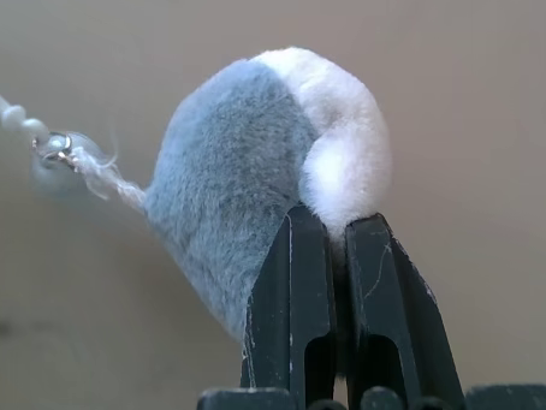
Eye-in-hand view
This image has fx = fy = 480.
Query: Give me the depth of the spot at pixel (479, 190).
Result: 21.3 cm
Query: What's the depth of the spot at pixel (136, 116) in this frame?
Result: 17.6 cm
Query: Which is the far one, the spot at pixel (82, 129) or the spot at pixel (224, 312)?
Result: The spot at pixel (82, 129)
